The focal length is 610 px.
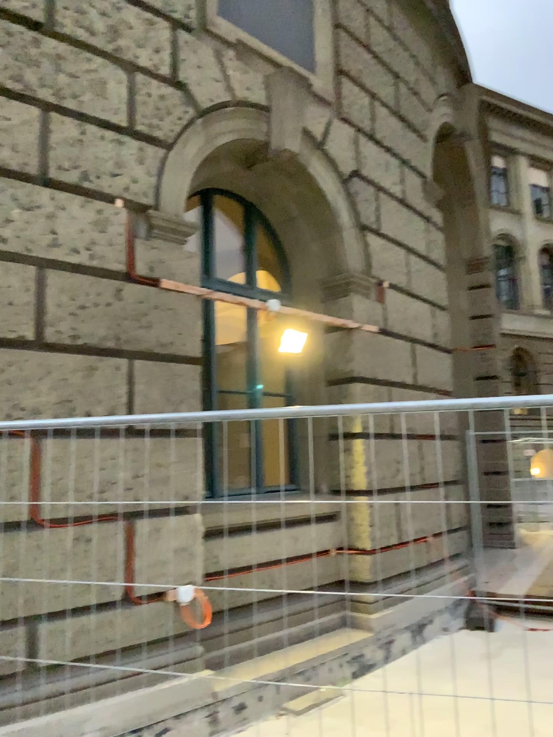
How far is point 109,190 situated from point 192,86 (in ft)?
3.97

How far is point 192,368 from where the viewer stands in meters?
4.31

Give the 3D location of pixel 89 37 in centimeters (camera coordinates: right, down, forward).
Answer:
(-124, -215, 407)

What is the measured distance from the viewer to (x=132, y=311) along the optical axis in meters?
4.00

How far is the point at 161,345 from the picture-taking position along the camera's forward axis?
4125mm

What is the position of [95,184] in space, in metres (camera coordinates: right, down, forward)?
(-1.17, -1.15, 3.98)

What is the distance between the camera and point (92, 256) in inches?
152

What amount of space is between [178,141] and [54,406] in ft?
7.05

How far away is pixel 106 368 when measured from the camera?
12.6 feet

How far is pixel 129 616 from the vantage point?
11.6ft

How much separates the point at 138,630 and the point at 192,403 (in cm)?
149

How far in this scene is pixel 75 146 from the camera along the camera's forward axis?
392 cm

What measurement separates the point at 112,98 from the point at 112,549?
2.94 m

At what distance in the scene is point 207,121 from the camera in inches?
185

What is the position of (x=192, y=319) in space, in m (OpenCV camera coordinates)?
(-0.58, -0.29, 4.34)

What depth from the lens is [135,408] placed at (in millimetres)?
3896
